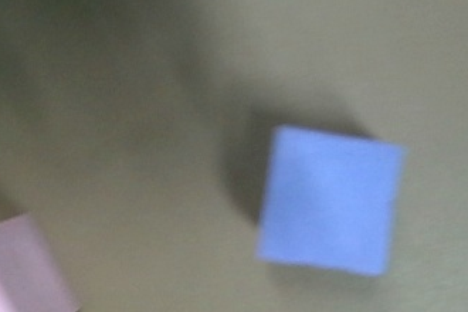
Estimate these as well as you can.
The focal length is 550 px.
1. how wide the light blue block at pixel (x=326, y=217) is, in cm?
6.0 centimetres.
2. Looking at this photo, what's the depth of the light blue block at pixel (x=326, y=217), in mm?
254 millimetres.
